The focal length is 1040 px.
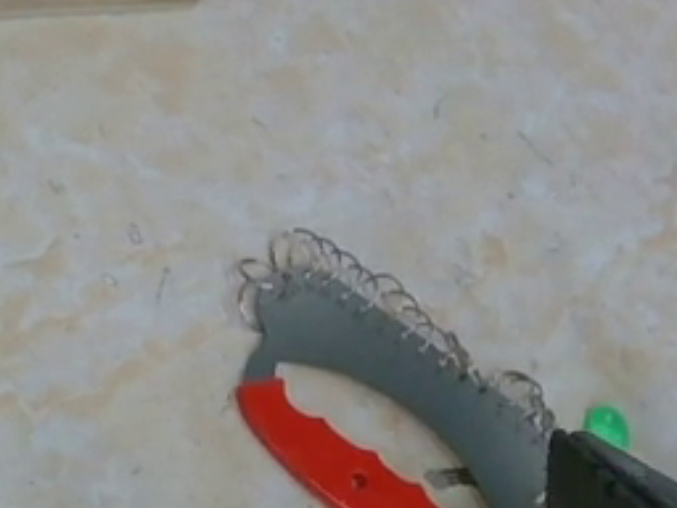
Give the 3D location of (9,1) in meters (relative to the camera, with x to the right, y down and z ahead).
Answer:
(-0.144, -0.110, 0.445)

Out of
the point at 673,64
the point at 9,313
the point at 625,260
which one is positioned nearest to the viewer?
the point at 9,313

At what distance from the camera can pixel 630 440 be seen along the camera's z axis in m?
0.47

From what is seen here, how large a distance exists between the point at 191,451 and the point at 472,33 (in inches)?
11.77

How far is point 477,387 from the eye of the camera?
0.44 metres

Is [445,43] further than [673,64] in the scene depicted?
No

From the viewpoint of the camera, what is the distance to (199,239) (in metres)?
0.44

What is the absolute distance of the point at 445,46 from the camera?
1.842 ft

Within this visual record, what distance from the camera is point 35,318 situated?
1.266ft

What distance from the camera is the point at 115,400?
0.38 meters

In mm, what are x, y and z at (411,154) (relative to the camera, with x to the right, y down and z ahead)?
(34, -47, 511)

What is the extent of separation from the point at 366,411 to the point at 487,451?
52mm

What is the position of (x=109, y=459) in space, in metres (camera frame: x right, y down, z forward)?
(-0.084, 0.075, 0.370)

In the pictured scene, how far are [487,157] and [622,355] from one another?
0.12 meters

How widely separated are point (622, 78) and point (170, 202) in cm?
29.7

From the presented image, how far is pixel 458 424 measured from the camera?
43.3 centimetres

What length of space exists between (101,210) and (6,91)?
68 millimetres

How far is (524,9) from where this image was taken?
23.81 inches

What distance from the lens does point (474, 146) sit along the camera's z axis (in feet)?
1.75

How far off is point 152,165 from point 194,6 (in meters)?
0.10

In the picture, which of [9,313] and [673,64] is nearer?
[9,313]

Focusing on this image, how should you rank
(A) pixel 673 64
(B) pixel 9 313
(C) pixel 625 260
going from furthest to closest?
(A) pixel 673 64
(C) pixel 625 260
(B) pixel 9 313
